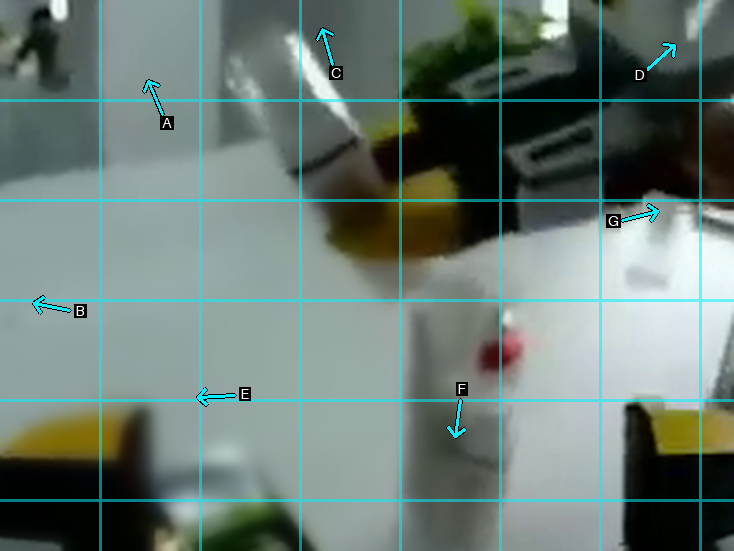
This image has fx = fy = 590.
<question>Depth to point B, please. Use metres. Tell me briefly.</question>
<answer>I'd say 0.612 m.</answer>
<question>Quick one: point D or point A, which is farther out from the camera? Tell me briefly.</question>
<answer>I think point A.</answer>
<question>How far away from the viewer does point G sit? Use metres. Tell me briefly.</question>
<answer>1.005 m, roughly.</answer>
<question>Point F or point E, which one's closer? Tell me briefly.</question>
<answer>Pretty sure it's point F.</answer>
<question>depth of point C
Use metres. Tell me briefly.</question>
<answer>Approximately 2.968 m.</answer>
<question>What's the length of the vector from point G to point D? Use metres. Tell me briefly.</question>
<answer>About 0.938 m, straight-line.</answer>
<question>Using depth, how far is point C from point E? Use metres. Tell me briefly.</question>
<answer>Just about 2.854 m.</answer>
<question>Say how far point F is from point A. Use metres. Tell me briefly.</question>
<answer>Just about 2.803 m.</answer>
